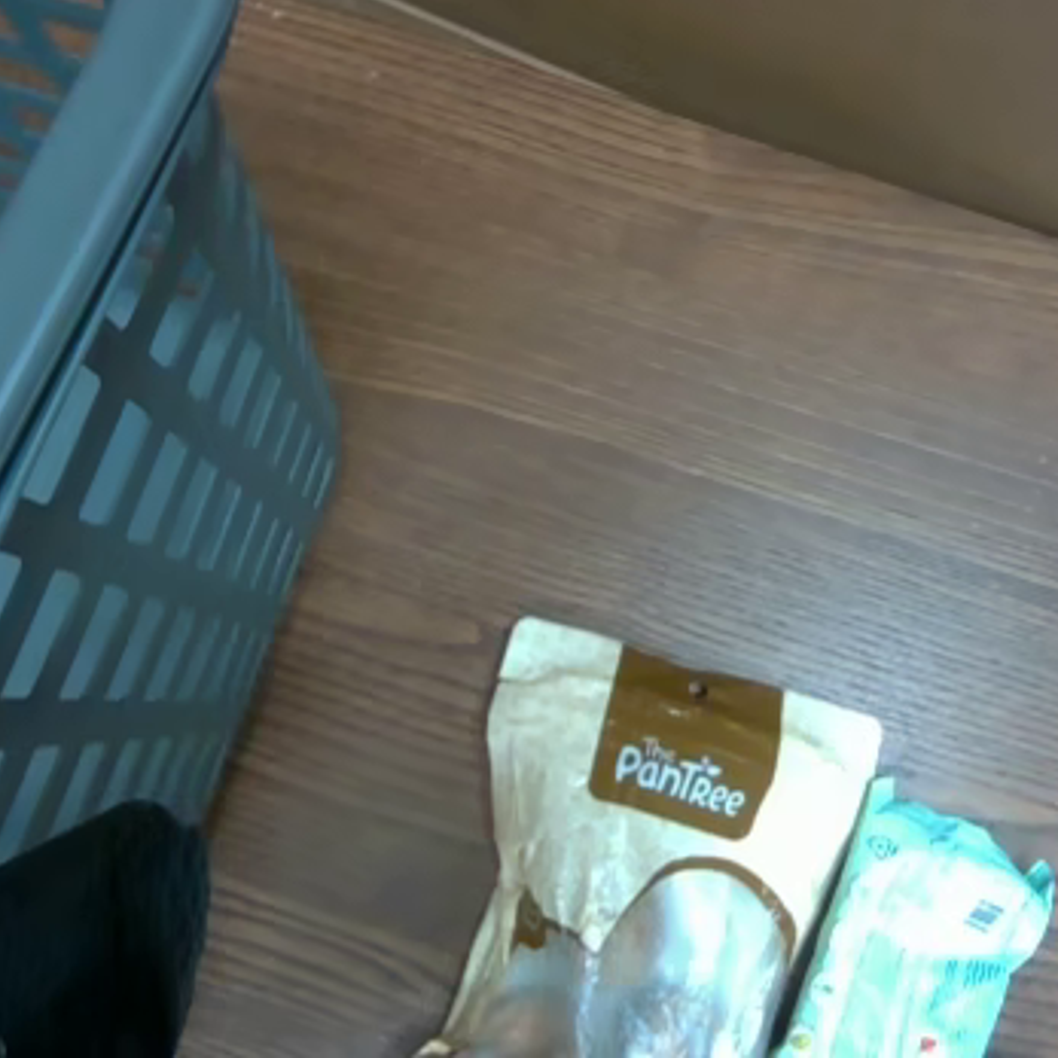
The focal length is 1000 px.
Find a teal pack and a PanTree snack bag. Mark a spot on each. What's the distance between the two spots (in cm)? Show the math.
Teal pack: pixel (940, 916), depth: about 37.3 cm
PanTree snack bag: pixel (681, 772), depth: about 36.8 cm
Gap across the image: about 11.3 cm
Depth gap = 37.3 - 36.8 = 0.5 cm
Total distance = sqrt(gap across the image^2 + depth gap^2) = sqrt(11.3^2 + 0.5^2) = 11.3 cm
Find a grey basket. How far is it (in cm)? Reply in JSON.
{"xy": [16, 422], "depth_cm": 14.9}
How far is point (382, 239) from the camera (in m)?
0.44
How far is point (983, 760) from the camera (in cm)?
40.8
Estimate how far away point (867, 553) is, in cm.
42.4
